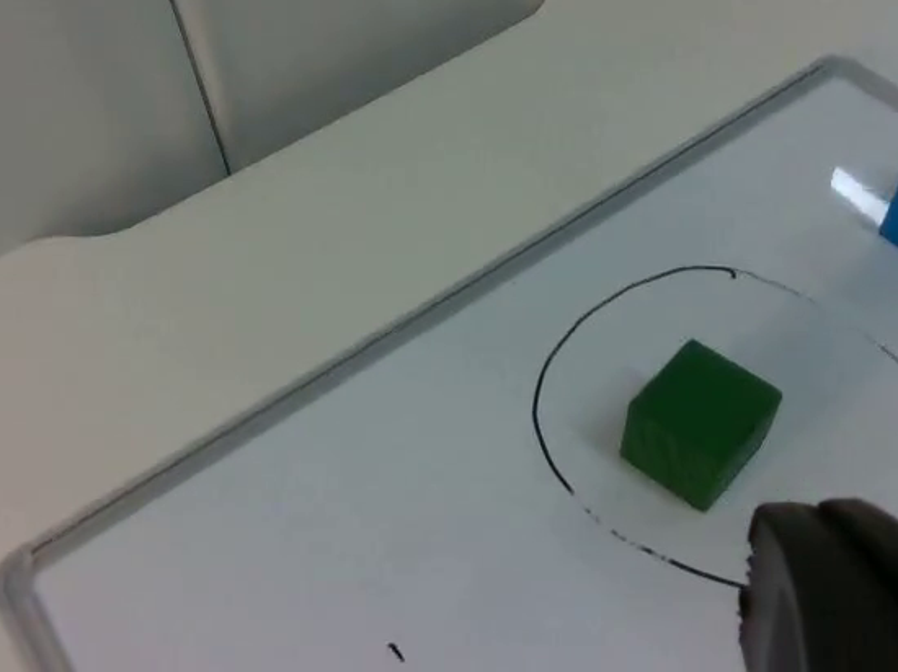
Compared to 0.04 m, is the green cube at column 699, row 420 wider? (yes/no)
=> Yes.
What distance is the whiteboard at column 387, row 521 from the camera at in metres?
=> 0.481 m.
